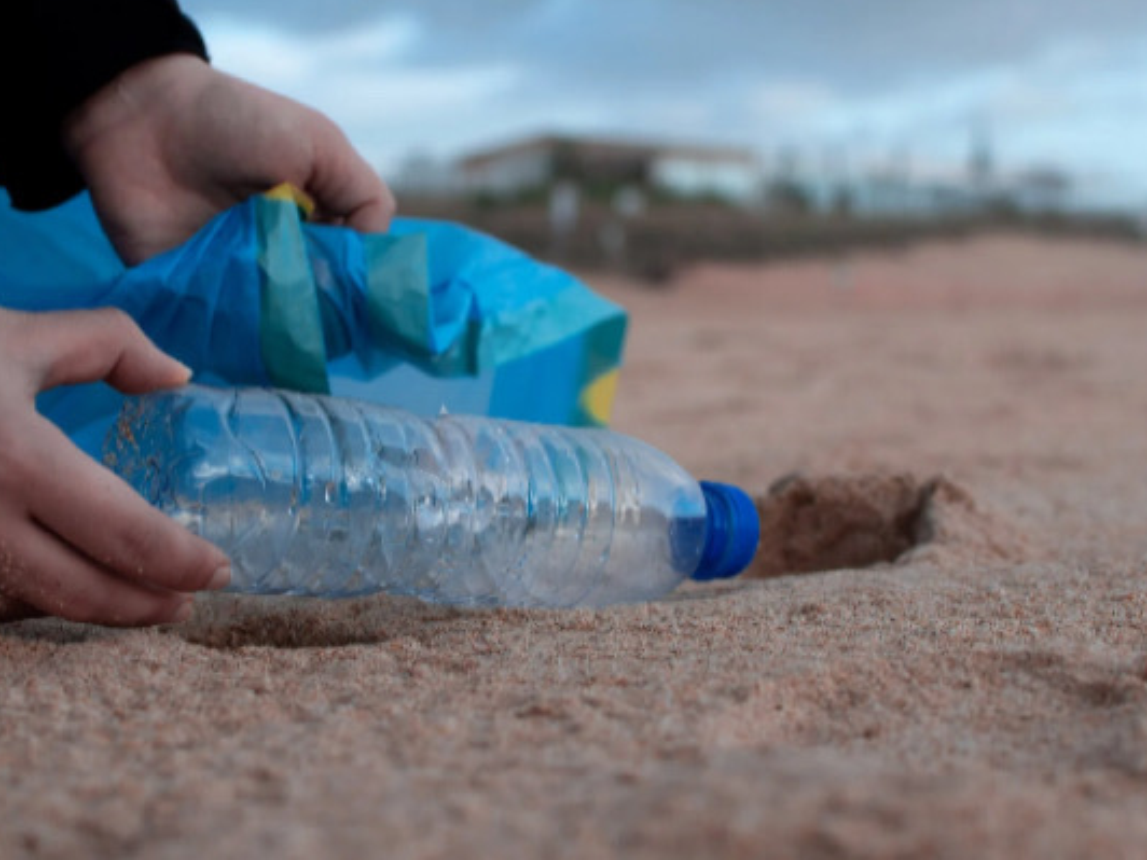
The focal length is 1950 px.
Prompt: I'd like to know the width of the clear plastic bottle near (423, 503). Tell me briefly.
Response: The real width of the clear plastic bottle near (423, 503) is roughly 5.7 cm.

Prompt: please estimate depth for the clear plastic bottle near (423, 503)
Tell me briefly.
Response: The clear plastic bottle near (423, 503) is at a depth of 62.7 cm.

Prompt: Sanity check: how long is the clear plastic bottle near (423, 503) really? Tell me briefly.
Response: The longest visible dimension of the clear plastic bottle near (423, 503) is 21.0 cm.

